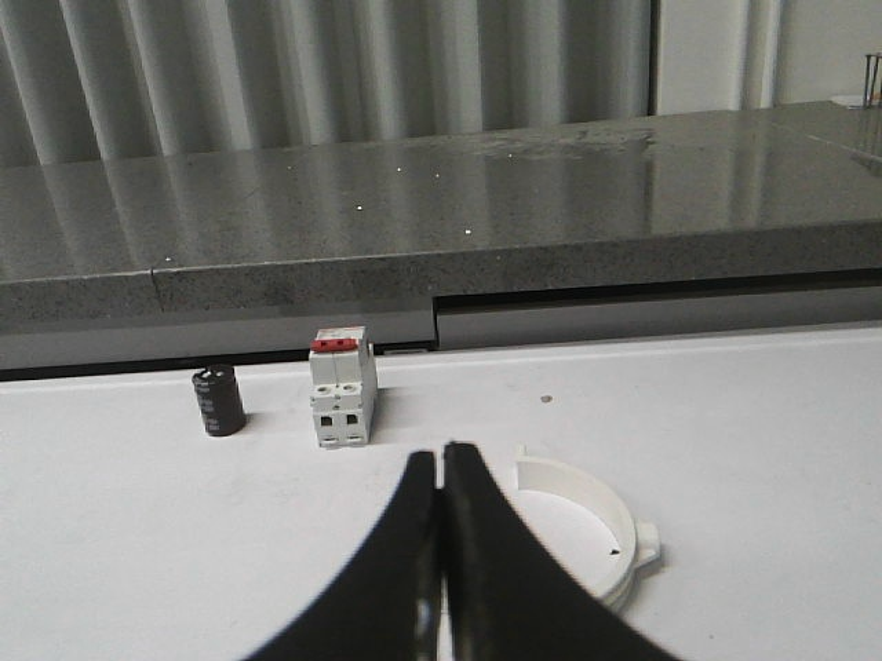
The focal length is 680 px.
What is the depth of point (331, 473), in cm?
45.3
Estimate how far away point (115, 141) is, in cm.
112.4
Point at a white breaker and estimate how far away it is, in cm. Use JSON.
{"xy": [341, 354], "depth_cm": 46.5}
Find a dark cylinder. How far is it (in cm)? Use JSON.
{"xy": [215, 384], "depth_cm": 48.8}
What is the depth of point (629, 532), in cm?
35.5
